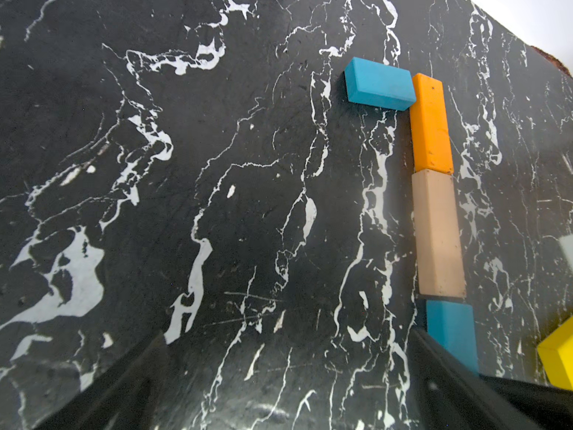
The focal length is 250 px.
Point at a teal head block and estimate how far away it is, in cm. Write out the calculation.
Location: (377, 85)
Edge pixels: (376, 106), (384, 65)
Size in pixels = √((384 - 376)² + (106 - 65)²) = 42 px
True size ≈ 3.3 cm
Depth = focal length × true size / size in pixels = 250 × 3.3 / 42 = 19.6 cm
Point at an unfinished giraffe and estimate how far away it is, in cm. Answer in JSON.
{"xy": [438, 232], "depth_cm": 18.5}
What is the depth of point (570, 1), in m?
0.319
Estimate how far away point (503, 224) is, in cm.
23.5
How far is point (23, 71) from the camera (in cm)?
13.2
